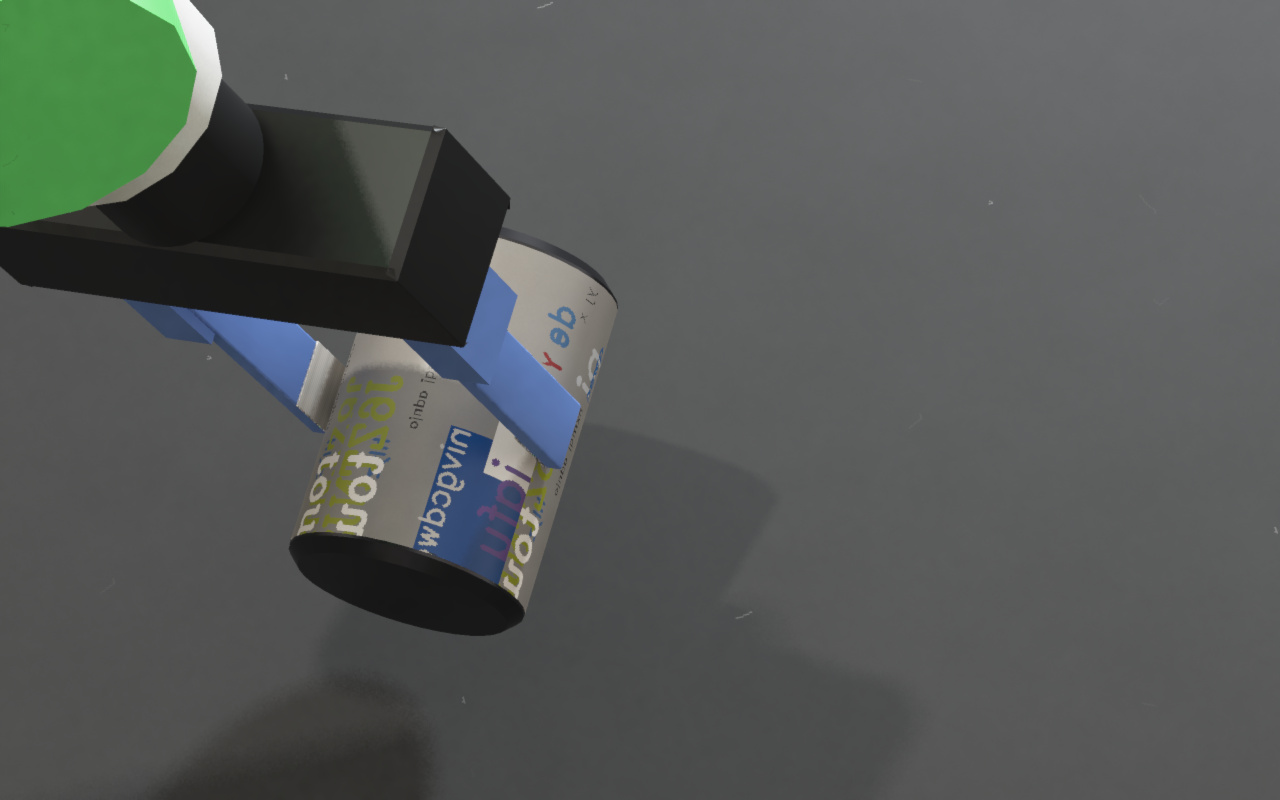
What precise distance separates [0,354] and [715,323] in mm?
234

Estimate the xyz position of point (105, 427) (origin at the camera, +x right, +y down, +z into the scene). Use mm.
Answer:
(-172, 9, 1818)

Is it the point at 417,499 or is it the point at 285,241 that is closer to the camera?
the point at 285,241

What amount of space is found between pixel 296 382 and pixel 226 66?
24.3cm

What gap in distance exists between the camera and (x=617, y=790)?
1.731 metres

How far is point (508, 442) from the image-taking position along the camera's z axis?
1.678m

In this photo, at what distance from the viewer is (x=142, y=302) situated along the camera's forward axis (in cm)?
163.2

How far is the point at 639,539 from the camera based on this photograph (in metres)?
1.789

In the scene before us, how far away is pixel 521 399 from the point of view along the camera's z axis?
5.426 ft

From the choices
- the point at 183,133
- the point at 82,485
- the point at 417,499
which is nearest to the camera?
the point at 183,133

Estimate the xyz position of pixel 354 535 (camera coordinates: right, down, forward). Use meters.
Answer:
(-0.084, 0.040, 1.666)

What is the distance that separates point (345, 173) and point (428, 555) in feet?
0.556

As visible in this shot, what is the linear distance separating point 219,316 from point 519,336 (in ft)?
0.306

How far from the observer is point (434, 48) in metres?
1.917

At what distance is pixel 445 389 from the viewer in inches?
66.00

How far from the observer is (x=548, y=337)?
1.689 metres

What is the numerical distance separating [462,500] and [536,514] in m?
0.029

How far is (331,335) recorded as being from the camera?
6.039ft

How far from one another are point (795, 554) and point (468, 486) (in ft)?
0.508

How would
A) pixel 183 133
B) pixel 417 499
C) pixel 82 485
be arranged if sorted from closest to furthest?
1. pixel 183 133
2. pixel 417 499
3. pixel 82 485

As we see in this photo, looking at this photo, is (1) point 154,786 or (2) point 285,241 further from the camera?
(1) point 154,786

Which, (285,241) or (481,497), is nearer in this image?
(285,241)

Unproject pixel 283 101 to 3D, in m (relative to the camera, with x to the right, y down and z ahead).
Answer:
(-0.120, -0.101, 1.903)
